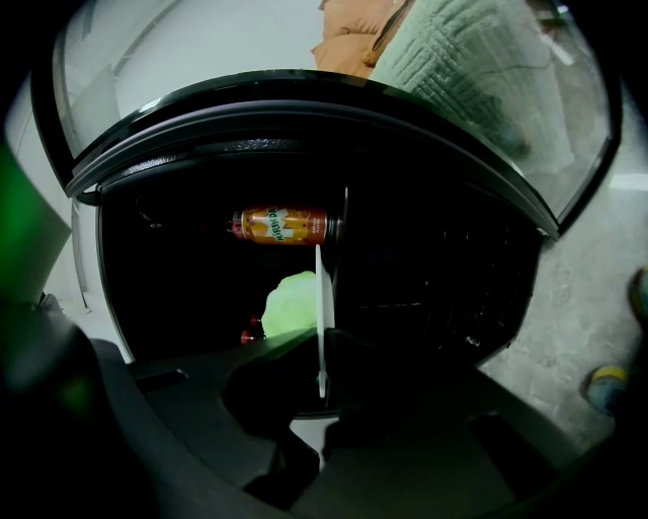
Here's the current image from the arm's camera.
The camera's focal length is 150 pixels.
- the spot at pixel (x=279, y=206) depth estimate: 17.9cm
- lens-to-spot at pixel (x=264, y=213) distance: 17.7cm
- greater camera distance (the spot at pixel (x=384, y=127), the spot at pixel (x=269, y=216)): the spot at pixel (x=269, y=216)
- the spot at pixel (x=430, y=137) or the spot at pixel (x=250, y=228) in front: the spot at pixel (x=430, y=137)
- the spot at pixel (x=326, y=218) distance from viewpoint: 18.6cm
